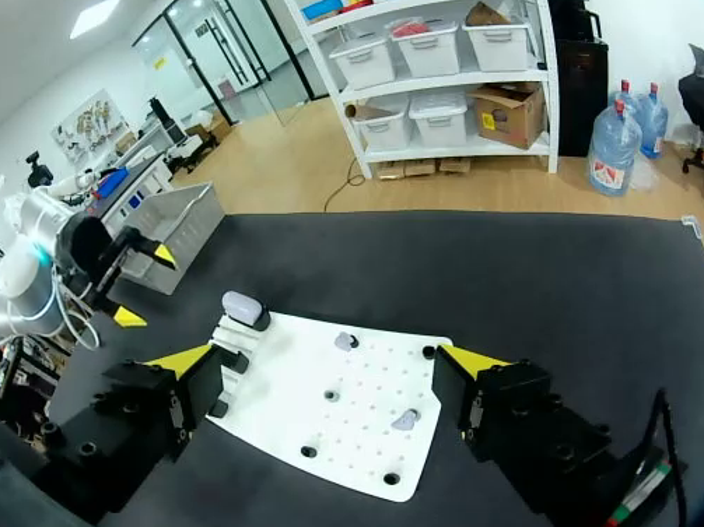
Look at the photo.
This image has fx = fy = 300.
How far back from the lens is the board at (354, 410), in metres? 0.250 metres
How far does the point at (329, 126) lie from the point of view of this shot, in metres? 2.539 metres
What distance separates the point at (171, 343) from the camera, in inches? 15.6 inches
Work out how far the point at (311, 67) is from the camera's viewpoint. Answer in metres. 2.968 metres
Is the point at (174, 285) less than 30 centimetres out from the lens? no
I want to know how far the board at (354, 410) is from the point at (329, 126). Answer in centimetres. 269.4 centimetres
